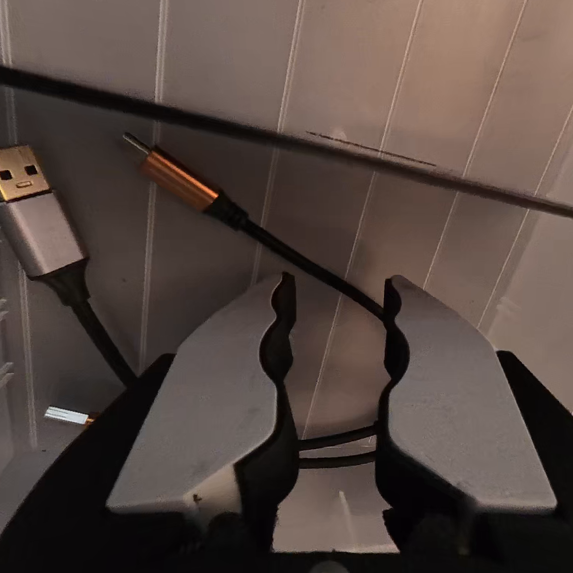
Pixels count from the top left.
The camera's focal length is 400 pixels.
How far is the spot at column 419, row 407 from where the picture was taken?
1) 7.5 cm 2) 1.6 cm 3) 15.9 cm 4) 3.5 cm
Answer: 1
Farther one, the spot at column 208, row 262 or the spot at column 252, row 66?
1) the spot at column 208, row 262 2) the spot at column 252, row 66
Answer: 1
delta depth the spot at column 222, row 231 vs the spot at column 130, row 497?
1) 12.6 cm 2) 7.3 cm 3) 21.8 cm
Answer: 2
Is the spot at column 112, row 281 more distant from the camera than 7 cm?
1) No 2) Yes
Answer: 2
